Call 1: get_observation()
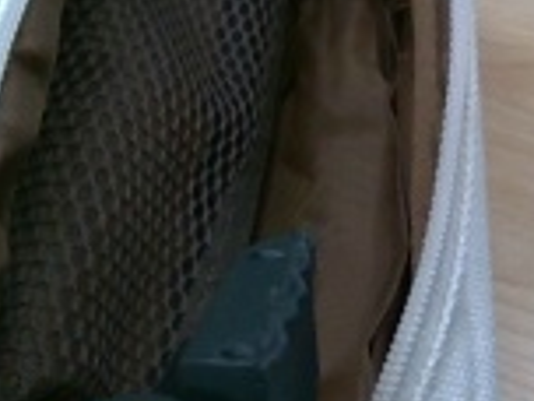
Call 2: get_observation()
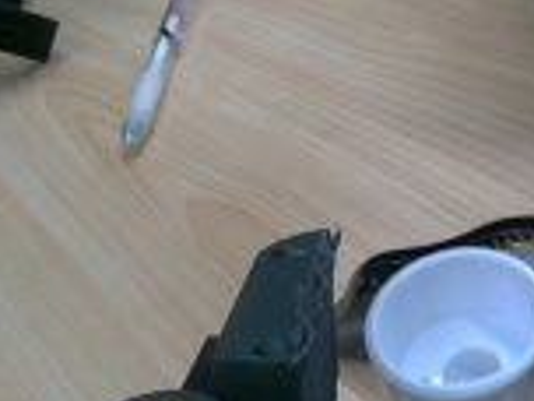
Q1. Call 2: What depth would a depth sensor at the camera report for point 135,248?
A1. 294 millimetres

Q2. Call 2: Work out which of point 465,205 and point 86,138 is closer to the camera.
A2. point 465,205

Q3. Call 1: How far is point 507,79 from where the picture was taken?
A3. 234 millimetres

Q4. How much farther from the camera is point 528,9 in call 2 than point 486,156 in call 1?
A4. 111 millimetres

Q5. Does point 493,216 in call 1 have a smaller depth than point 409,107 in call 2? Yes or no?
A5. yes

